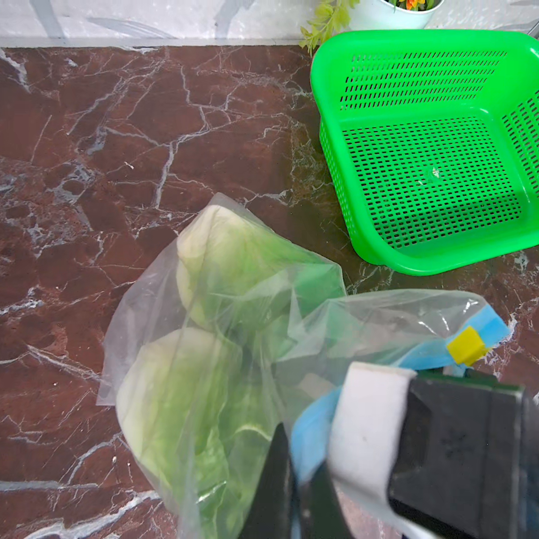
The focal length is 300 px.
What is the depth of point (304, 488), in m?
0.070
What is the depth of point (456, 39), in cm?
37.8
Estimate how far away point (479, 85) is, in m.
0.456
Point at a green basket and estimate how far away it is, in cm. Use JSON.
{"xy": [470, 161], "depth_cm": 46.0}
